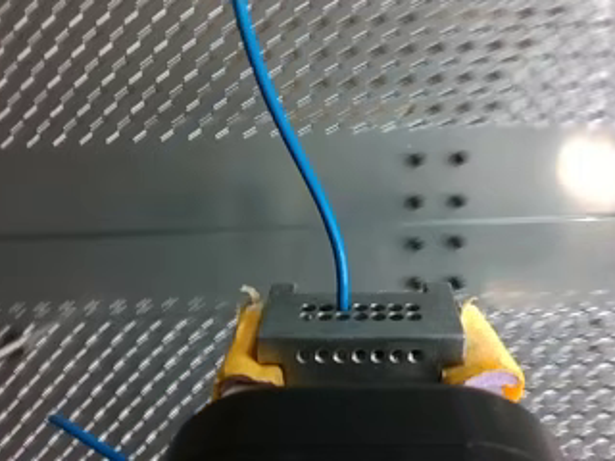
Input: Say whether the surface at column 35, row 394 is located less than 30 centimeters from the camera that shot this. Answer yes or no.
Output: no
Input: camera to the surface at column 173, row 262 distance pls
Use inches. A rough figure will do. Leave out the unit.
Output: 17
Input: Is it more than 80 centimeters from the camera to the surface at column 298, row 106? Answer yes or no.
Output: no
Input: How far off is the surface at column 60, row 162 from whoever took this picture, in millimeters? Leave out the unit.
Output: 443
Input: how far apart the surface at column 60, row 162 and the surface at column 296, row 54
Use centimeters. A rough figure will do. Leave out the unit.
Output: 19
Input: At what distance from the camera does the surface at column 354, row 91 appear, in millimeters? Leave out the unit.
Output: 409
